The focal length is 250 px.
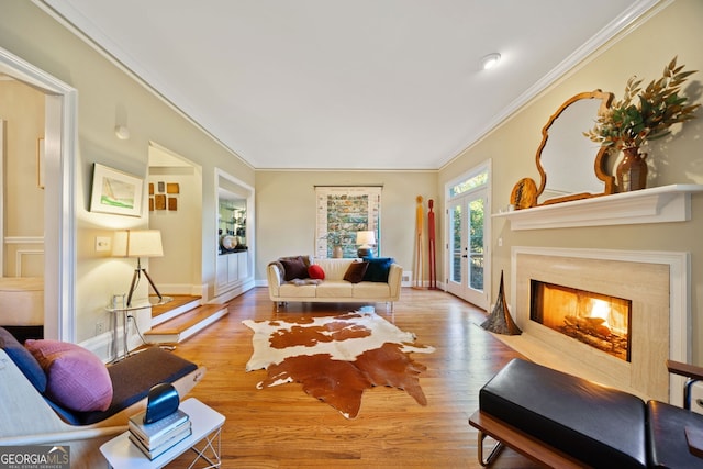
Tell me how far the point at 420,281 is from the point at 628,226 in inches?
161

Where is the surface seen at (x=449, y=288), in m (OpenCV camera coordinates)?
(2.04, 1.12, 5.19)

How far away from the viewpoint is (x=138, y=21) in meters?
1.97

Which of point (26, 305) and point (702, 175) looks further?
point (26, 305)

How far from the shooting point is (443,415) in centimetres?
167

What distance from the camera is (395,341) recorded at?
9.19ft

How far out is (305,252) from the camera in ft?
19.2

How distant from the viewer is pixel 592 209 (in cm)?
209

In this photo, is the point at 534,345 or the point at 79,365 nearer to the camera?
the point at 79,365

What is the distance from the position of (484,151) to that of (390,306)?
9.41 ft

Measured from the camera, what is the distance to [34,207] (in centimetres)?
256

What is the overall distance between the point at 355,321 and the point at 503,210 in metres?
2.51

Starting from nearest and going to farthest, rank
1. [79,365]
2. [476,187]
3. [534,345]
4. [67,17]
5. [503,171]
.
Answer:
[79,365] → [67,17] → [534,345] → [503,171] → [476,187]

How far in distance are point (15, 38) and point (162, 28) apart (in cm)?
86

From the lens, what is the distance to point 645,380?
1769 mm

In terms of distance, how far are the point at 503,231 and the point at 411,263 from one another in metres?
2.65

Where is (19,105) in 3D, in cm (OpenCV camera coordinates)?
(-340, -132, 256)

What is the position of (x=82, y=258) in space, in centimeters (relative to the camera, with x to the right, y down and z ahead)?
(-220, 20, 205)

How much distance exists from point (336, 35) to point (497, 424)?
2.83 metres

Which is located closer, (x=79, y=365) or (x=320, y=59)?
(x=79, y=365)

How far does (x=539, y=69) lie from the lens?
248 cm

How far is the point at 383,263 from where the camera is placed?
4152 millimetres

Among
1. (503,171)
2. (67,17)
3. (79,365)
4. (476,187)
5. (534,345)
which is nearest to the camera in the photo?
(79,365)
